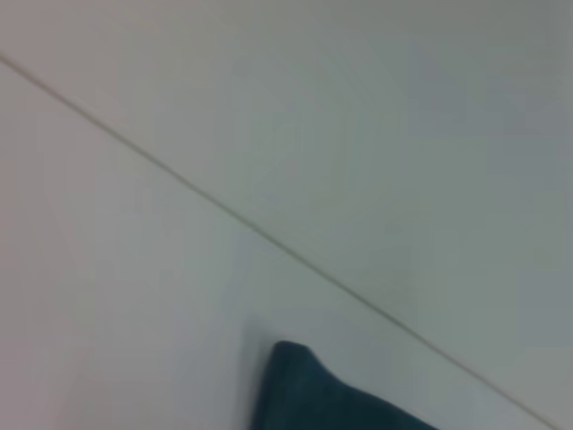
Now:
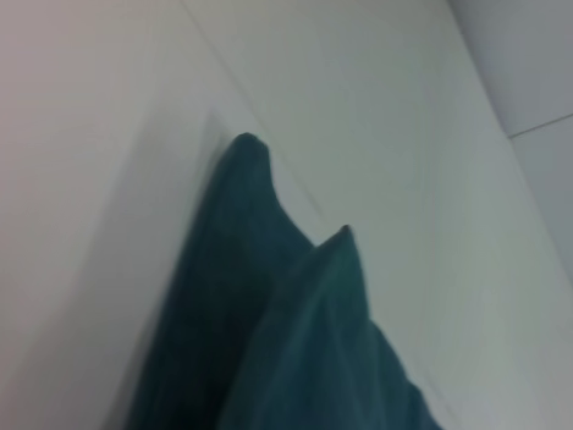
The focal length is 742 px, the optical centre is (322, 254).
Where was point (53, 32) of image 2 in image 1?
[56, 328]
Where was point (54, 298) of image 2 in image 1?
out of view
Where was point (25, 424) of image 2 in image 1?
out of view
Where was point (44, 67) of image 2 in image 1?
[52, 372]
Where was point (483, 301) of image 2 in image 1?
out of view
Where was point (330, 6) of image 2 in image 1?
[383, 69]
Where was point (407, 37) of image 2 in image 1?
[496, 32]
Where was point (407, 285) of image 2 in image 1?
[533, 343]
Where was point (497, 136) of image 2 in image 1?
out of view
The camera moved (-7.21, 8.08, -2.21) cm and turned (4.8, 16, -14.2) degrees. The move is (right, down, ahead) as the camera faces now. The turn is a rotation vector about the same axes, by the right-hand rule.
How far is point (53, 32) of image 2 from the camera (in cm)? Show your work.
In image 1: (56, 328)
Lens distortion: small
Corrected for the turn = (56, 328) rotated by (-4.8, -16, 14.2) degrees = (-235, 300)
Shift in x = -235 - 53 = -288 px
Pixels from centre = -235 - 322 = -557 px
Depth = (focal length * move right - pixels from centre * move ahead) / shift = (742 * (-7.21) - (-557) * (-2.21)) / (-288) = (-5349.82 - 1230.97) / (-288) = -6580.79 / (-288) = 22.8 cm
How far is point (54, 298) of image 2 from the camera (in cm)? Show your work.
In image 1: out of view, so can't triangulate
Estimated depth ≈ 19.8 cm
